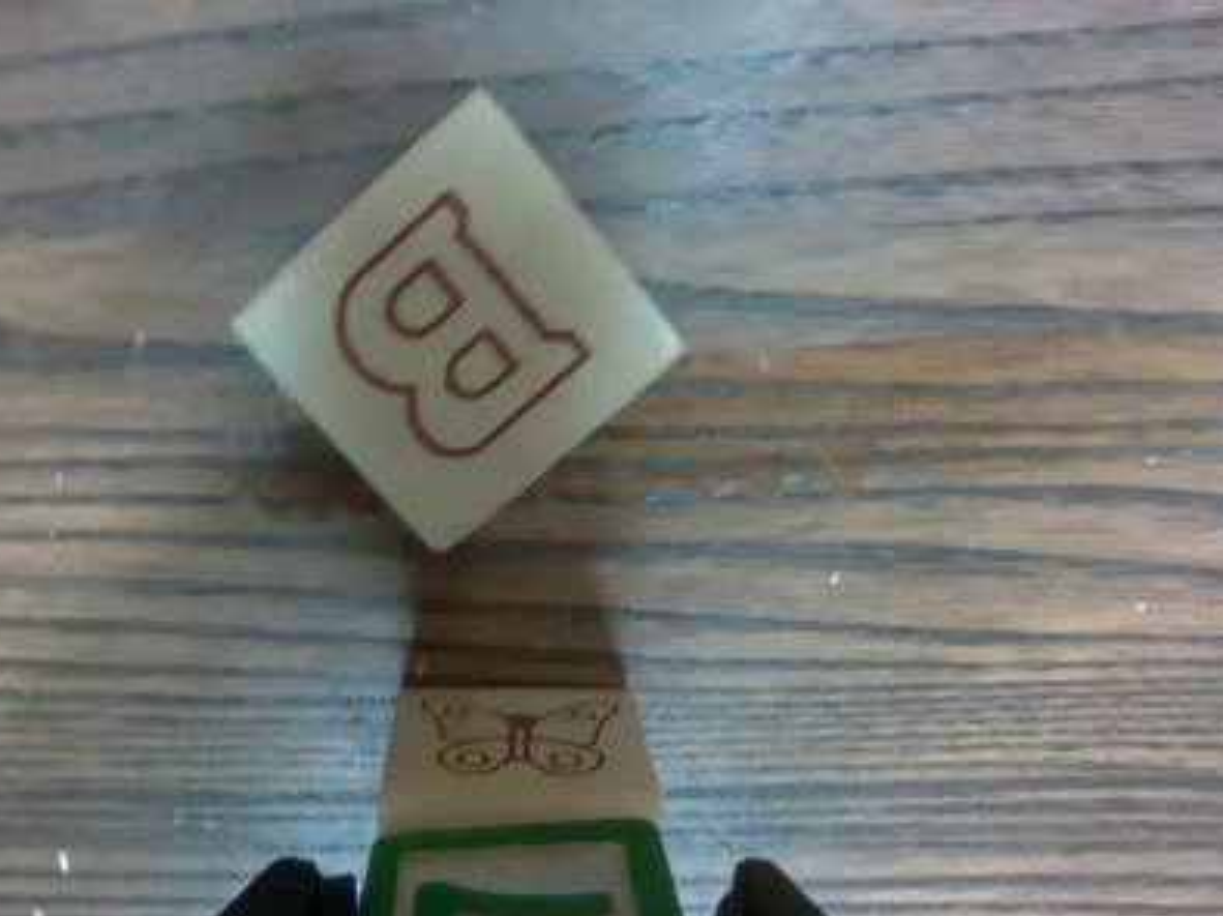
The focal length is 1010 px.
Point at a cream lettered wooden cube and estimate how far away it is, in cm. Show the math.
Pixel: (457, 330)
Edges: (332, 442), (582, 219)
Size in pixels = √((582 - 332)² + (442 - 219)²) = 335 px
Physical size ≈ 3.0 cm
Distance from the camera = focal length · physical size / size in pixels = 1010 · 3.0 / 335 = 9.0 cm
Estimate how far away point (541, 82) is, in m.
0.112
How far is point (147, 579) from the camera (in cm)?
12.9
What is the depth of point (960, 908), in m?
0.146
